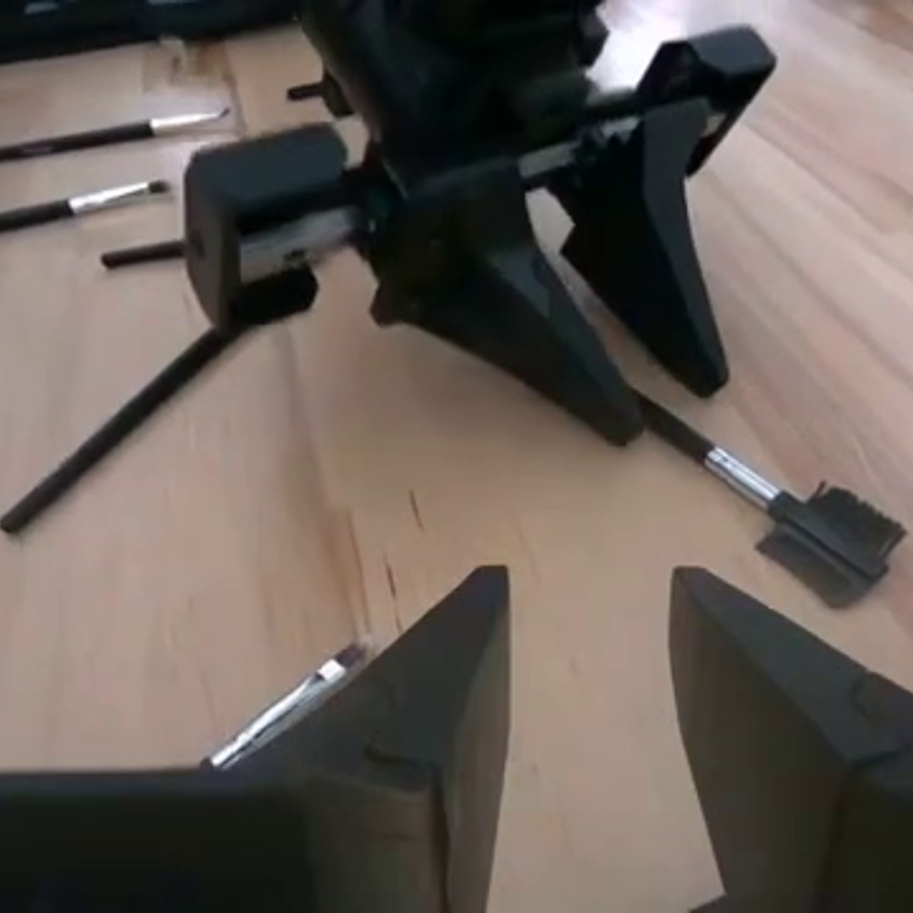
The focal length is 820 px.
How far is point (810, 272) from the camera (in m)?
0.273
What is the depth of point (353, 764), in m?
0.057
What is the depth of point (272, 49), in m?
0.450
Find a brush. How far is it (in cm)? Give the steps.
Position in the image: (833, 541)
Endpoints: (645, 422), (881, 575)
Apparent span = sqrt((881 - 645)**2 + (575 - 422)**2) = 281 px
True span ~ 7.0 cm
Distance from the camera = focal length * true span / apparent span = 820 * 7.0 / 281 = 20.4 cm
